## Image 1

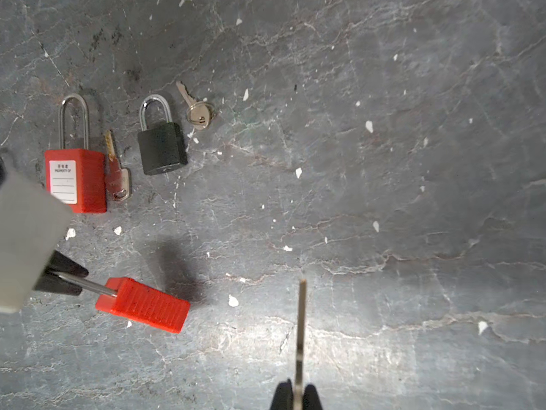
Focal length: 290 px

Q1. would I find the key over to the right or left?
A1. left

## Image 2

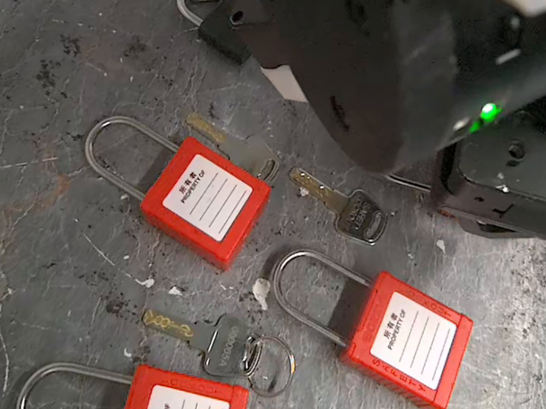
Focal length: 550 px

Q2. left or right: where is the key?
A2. right

